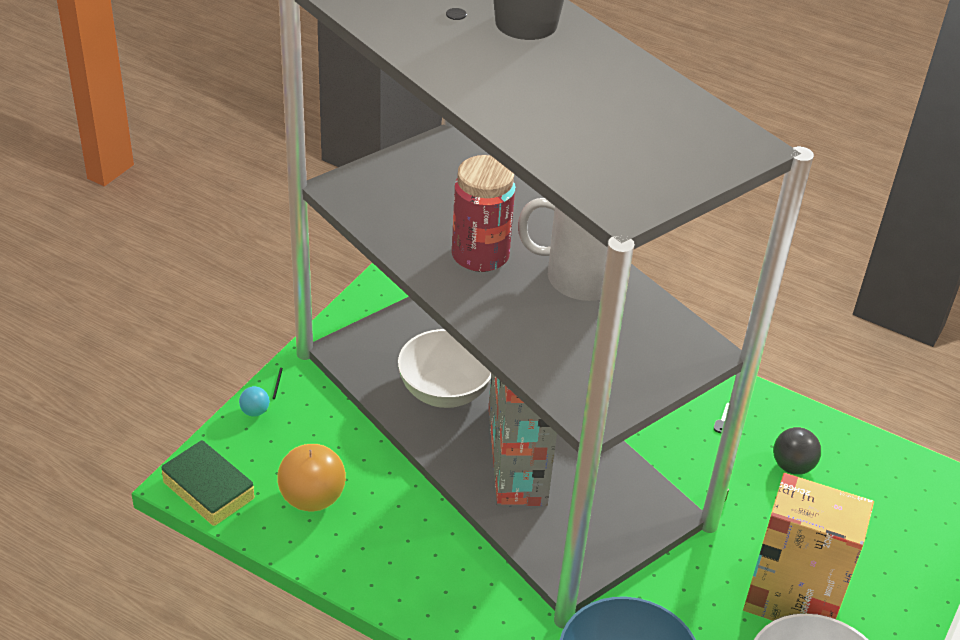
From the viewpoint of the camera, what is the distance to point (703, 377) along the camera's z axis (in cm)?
143.5

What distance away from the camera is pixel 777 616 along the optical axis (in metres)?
1.542

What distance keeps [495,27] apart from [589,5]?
2.471 metres

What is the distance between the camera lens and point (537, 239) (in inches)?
62.31

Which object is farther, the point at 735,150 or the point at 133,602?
the point at 133,602

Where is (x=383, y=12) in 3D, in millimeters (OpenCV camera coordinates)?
(-97, -308, 1429)

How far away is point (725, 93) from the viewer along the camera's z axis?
11.588 ft

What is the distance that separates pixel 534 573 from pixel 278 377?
43.2 cm

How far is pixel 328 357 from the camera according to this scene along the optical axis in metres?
1.795

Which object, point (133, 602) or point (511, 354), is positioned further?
point (133, 602)

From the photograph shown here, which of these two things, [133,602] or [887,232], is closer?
[133,602]

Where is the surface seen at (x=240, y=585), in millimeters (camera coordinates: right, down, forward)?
(-399, 442, 2371)

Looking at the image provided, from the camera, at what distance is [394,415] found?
5.666 feet

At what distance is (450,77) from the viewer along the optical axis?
1349mm

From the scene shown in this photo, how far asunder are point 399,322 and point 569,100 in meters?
0.590

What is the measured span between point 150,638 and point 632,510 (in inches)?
39.43

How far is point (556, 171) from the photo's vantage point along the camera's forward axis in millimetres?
1248
